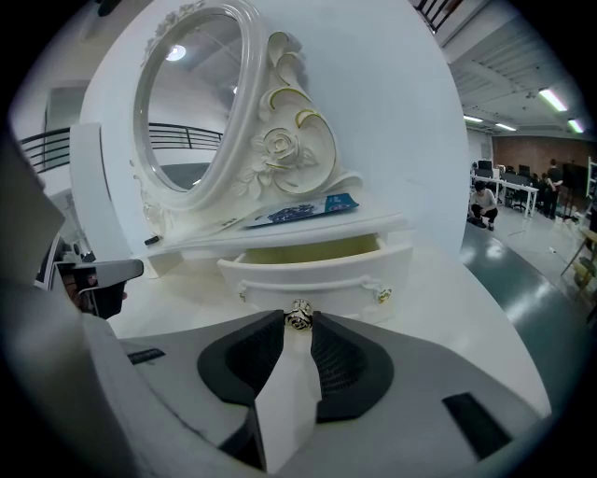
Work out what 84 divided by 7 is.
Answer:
84 divided by 7 is 12.
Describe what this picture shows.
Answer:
A gripper is at the front of an ornate white dressing table with a mirror and a partly open drawer, with people and desks in the background on the right.
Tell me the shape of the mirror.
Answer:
The mirror is oval.
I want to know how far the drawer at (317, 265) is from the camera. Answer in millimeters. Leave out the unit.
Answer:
100
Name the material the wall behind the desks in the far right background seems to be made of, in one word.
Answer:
Brick
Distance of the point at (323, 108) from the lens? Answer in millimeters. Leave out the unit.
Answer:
195
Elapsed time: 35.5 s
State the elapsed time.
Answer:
The elapsed time is 35.5 s.
